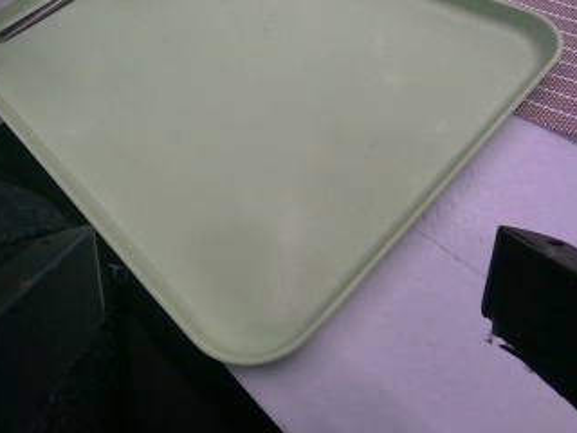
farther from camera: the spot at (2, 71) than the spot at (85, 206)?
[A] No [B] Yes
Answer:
B
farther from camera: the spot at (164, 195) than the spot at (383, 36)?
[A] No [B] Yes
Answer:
A
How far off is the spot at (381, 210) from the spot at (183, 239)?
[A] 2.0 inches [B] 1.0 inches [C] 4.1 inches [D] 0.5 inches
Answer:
C
